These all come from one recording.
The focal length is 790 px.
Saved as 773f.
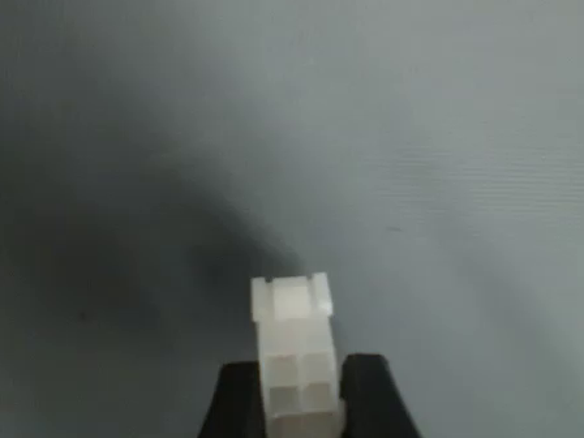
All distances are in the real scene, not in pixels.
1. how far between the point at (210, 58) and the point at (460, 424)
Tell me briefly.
About 80 millimetres, straight-line.
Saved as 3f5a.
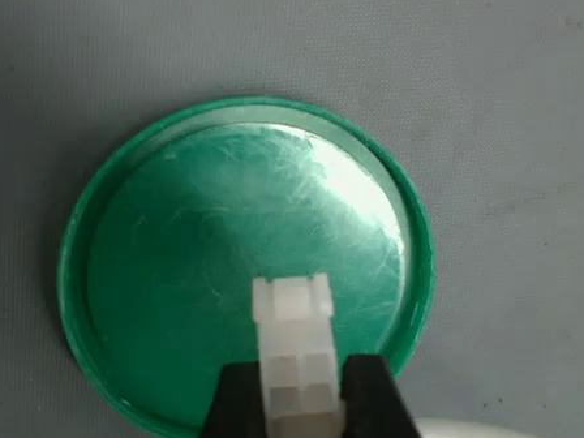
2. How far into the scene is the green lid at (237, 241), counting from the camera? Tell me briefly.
177 millimetres from the camera.
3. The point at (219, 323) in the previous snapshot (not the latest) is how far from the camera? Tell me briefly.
141 millimetres.
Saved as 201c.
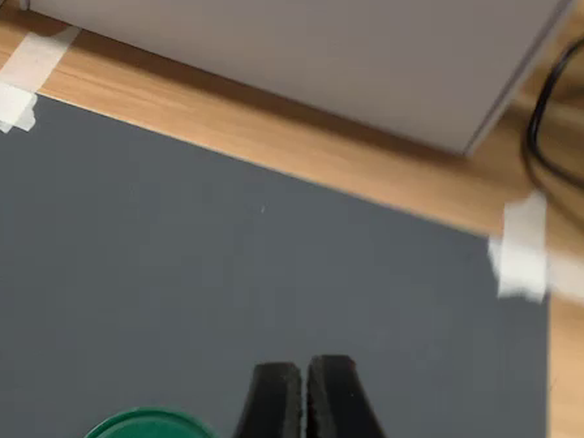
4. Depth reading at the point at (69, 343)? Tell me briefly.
Approximately 428 millimetres.
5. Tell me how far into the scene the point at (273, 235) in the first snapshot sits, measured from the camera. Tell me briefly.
Estimated at 137 millimetres.
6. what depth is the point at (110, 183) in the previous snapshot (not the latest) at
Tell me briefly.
170 millimetres from the camera.
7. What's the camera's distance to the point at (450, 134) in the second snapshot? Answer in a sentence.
The point at (450, 134) in the second snapshot sits about 181 millimetres away.
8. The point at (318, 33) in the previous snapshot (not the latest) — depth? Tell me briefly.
171 millimetres.
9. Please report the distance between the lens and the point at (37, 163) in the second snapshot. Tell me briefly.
Roughly 171 millimetres.
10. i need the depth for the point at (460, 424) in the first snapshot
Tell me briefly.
Estimated at 148 millimetres.
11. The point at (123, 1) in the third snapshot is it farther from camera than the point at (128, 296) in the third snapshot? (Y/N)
Y
